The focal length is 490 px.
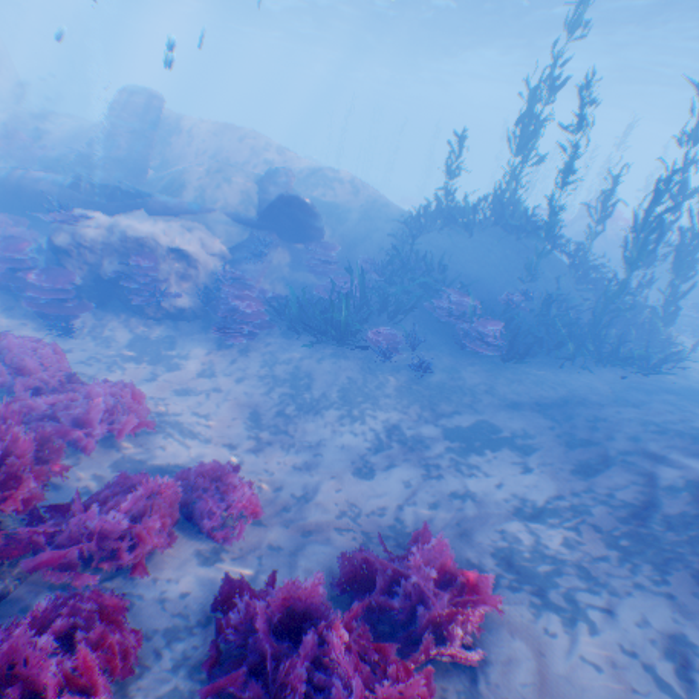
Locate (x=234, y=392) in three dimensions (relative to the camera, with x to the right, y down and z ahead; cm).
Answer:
(-247, 92, 1059)

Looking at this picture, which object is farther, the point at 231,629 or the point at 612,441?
the point at 612,441

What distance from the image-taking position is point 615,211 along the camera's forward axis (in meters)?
23.6

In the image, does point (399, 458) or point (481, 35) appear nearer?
point (399, 458)

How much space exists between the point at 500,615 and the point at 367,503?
272cm

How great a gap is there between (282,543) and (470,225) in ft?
36.8

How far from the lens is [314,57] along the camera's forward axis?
61.9m

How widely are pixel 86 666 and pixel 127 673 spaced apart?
1.50 feet

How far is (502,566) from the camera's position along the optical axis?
18.1ft

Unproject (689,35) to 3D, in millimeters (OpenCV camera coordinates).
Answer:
(18385, -16965, 26254)

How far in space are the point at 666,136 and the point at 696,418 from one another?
6812 centimetres

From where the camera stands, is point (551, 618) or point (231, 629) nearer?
point (231, 629)

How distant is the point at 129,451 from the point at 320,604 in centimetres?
443

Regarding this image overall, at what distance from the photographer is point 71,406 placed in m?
7.38

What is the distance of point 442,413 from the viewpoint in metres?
9.50

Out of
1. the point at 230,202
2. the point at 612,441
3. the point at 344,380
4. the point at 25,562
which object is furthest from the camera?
the point at 230,202

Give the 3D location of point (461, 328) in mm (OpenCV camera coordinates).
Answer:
(2857, -546, 12474)

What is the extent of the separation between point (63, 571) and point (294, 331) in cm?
817

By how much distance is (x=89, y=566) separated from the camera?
15.7ft

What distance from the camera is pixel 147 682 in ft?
11.8

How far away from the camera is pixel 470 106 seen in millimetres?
74241

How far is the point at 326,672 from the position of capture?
3.46 metres

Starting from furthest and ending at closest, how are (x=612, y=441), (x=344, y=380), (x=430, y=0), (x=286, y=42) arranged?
(x=286, y=42)
(x=430, y=0)
(x=344, y=380)
(x=612, y=441)
